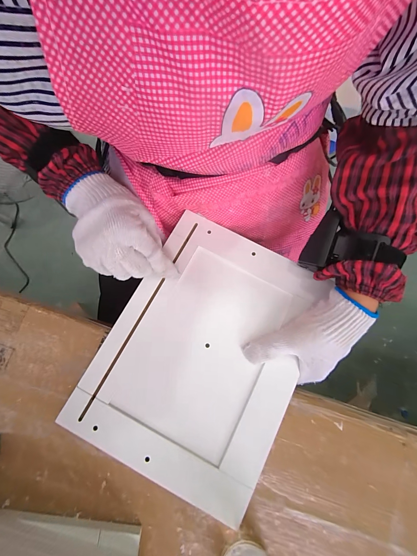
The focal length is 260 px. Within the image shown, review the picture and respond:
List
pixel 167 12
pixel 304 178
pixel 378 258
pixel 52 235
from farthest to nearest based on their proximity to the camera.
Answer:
pixel 52 235
pixel 304 178
pixel 378 258
pixel 167 12

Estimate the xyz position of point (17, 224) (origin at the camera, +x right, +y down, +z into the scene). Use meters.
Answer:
(-0.855, -0.238, 1.159)

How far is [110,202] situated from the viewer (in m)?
0.271

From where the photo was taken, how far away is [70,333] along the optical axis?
1.034 feet

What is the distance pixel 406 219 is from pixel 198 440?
0.977 feet

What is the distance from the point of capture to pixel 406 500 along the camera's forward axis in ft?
0.897

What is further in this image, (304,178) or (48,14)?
(304,178)

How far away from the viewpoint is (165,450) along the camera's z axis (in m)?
0.271

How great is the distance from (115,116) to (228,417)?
0.294 meters

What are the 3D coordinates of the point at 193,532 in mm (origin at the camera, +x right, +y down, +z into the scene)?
(-16, 262, 267)

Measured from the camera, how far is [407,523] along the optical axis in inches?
10.57

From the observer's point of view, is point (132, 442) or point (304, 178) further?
point (304, 178)

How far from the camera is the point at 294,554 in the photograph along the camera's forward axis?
0.262 metres

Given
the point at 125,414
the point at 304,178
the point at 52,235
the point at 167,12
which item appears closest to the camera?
the point at 167,12

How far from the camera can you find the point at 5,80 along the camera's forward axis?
0.151m

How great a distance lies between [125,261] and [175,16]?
19.6 centimetres

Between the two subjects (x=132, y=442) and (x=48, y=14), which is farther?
(x=132, y=442)

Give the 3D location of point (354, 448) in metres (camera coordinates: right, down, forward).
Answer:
(0.160, 0.187, 0.285)

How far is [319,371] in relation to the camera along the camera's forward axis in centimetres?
28.5

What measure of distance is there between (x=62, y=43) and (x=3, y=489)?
0.398 metres

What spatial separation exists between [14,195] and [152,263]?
50.29 inches

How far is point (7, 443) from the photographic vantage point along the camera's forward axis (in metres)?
0.283

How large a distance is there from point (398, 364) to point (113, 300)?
1164 mm
